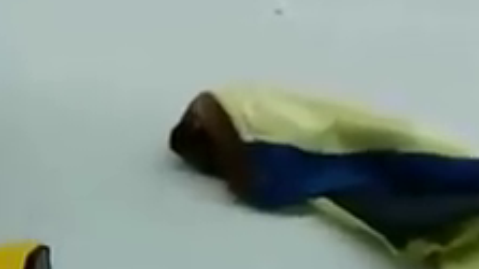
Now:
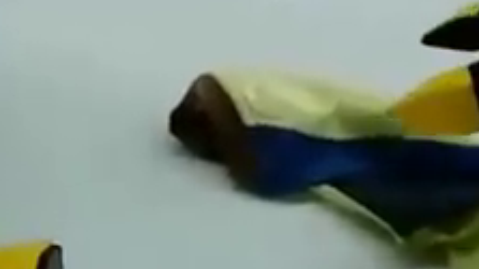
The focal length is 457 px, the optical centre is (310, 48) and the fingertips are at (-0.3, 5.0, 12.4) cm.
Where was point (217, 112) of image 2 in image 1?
[216, 129]
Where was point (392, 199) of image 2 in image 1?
[386, 211]
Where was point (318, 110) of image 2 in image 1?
[315, 126]
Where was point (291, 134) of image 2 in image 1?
[287, 149]
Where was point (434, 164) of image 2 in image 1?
[428, 176]
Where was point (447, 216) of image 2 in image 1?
[440, 227]
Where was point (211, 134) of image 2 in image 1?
[211, 150]
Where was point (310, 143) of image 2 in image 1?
[307, 157]
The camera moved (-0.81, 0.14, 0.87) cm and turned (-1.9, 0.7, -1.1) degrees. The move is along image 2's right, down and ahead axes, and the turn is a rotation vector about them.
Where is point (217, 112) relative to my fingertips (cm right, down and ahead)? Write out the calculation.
Same point in image 1: (216, 129)
Lens distortion: small
Without the rotation = (216, 129) rotated by (1.9, -0.7, 1.1) degrees = (209, 112)
Parallax in x = 209 − 217 = -8 px, too small to triangulate
Estimated depth ≈ 29.3 cm
Right of the camera = (x − centre x) × depth / focal length = (217 − 310) × 29.3 / 457 = -6.0 cm
Down from the camera = (y − centre y) × depth / focal length = (112 − 48) × 29.3 / 457 = 4.1 cm
From the fingertips = (right, down, depth) − fingertips = (-6.0, 4.1, 29.3) − (-0.3, 5.0, 12.4) = (-5.7, -0.9, 16.9) cm
Between the fingers? no
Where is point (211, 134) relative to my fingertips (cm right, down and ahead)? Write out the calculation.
Same point in image 1: (211, 150)
Lens distortion: small
Without the rotation = (211, 150) rotated by (1.9, -0.7, 1.1) degrees = (204, 132)
Parallax in x = 204 − 211 = -7 px, too small to triangulate
Estimated depth ≈ 29.9 cm
Right of the camera ≈ -6.6 cm
Down from the camera ≈ 5.8 cm
From the fingertips = (right, down, depth) − fingertips = (-6.6, 5.8, 29.9) − (-0.3, 5.0, 12.4) = (-6.3, 0.8, 17.5) cm
Between the fingers? no
